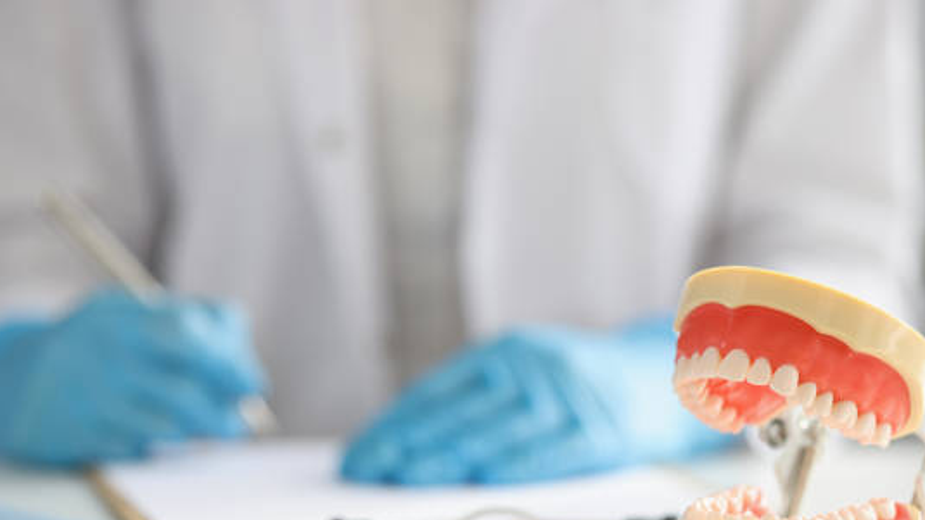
**Question:** I'd like the distance from the camera to the blue latex glove at [536, 413]. Answer in centimetres.
**Answer:** Looks like 77 cm.

**Question:** I'd like the distance from the camera to the dental jaw model at [791, 406]. Answer in centimetres.
**Answer:** Looks like 52 cm.

**Question:** I'd like the distance from the camera to the clipboard at [391, 512]. Answer in centimetres.
**Answer:** Looks like 67 cm.

**Question:** I'd like the distance from the camera to the spot at pixel [500, 451]. Answer in centimetres.
**Answer:** Looks like 75 cm.

**Question:** I'd like the distance from the camera to the spot at pixel [547, 111]. Answer in centimetres.
**Answer:** Looks like 107 cm.

**Question:** I'd like the distance from the camera to the spot at pixel [400, 204]. Answer in centimetres.
**Answer:** Looks like 114 cm.

**Question:** Determine the distance from the spot at pixel [275, 206] to the spot at pixel [500, 451]. Answer in centimetres.
**Answer:** Somewhere around 42 cm.

**Question:** Camera distance of the spot at pixel [275, 206]? Answer in centimetres.
**Answer:** 112 cm or so.

